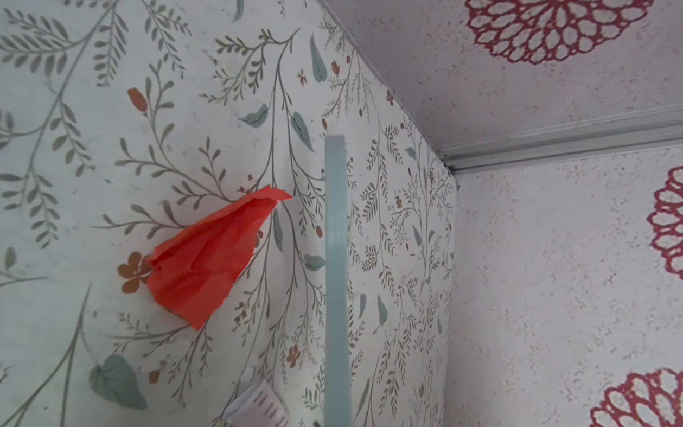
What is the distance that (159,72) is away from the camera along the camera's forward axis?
0.655 ft

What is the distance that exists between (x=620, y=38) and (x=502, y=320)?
0.353 meters

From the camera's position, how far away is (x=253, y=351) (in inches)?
9.16

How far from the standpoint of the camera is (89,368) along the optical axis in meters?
0.157

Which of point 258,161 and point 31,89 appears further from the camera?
point 258,161

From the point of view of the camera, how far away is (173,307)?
7.21 inches

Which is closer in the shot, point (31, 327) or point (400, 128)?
point (31, 327)

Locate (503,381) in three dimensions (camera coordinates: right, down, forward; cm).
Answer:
(23.5, 23.1, 50.9)

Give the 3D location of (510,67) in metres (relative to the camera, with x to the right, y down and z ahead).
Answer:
(0.206, -0.163, 0.460)

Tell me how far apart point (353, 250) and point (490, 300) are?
32.3cm

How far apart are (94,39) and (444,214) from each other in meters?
0.454

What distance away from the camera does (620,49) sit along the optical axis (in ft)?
1.347

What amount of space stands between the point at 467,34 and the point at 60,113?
397 millimetres

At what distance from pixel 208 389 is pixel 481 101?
48.6 cm

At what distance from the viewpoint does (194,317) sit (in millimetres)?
191

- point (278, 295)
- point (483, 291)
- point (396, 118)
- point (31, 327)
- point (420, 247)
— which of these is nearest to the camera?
point (31, 327)

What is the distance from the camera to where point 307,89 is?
299 millimetres

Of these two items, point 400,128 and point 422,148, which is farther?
point 422,148

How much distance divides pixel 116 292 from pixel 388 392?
29.1 cm

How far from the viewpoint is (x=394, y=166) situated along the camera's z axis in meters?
0.415

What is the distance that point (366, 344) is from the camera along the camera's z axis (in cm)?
34.3

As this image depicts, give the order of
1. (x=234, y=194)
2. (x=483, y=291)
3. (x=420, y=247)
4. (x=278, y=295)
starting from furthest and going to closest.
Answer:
(x=483, y=291) → (x=420, y=247) → (x=278, y=295) → (x=234, y=194)

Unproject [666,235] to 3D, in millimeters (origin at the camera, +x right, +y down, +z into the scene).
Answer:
(415, 28, 462)
